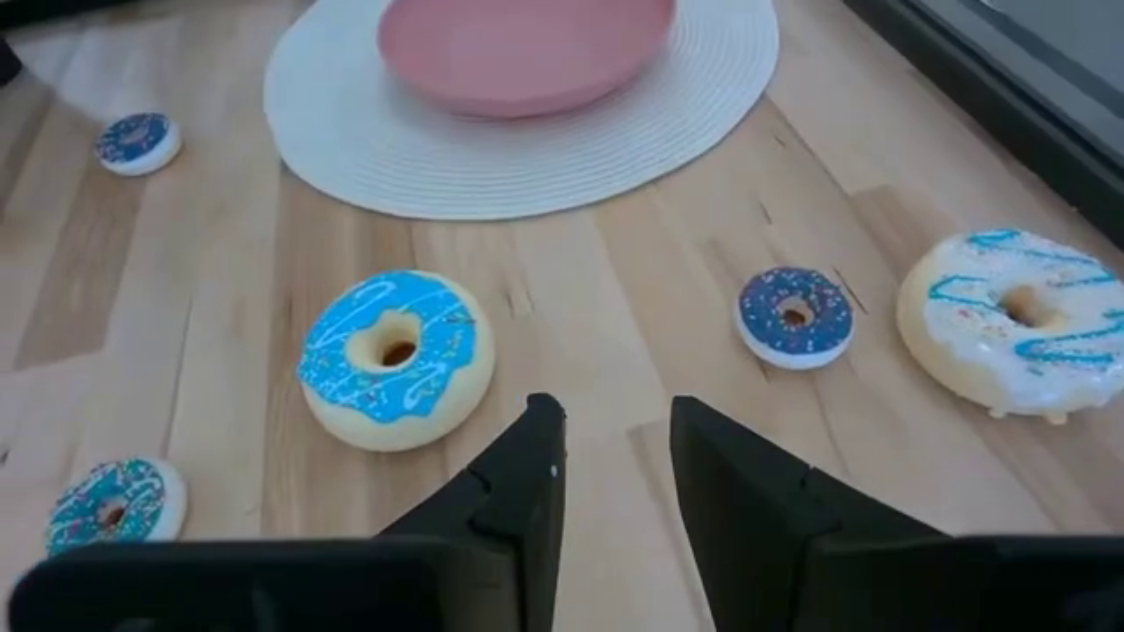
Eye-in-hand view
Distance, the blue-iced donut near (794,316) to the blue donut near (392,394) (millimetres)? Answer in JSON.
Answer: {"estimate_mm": 170}
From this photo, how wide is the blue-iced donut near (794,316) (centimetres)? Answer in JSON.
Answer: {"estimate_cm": 4.7}
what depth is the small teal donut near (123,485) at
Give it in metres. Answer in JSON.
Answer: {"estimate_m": 0.226}
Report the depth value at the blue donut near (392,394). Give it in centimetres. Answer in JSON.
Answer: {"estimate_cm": 22.3}
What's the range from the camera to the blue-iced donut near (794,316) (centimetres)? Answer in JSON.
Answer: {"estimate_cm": 24.5}
